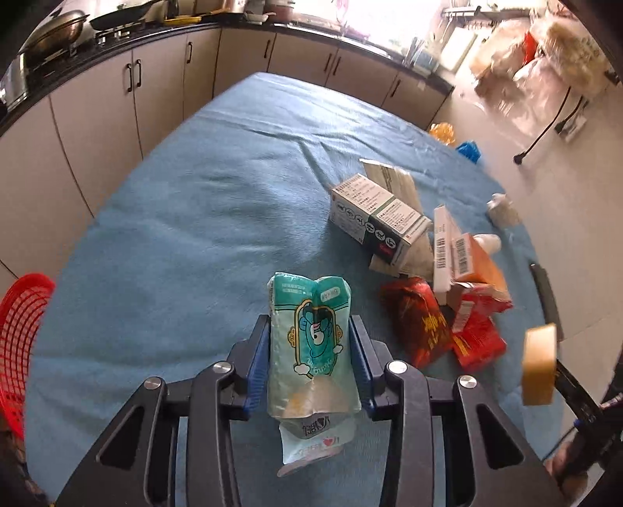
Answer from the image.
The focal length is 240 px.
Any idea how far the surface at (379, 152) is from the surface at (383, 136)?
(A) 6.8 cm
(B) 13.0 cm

(A) 6.8 cm

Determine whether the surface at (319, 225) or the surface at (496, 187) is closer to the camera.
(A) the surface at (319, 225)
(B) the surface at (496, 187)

(A) the surface at (319, 225)

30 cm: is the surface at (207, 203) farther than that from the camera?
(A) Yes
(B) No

(B) No

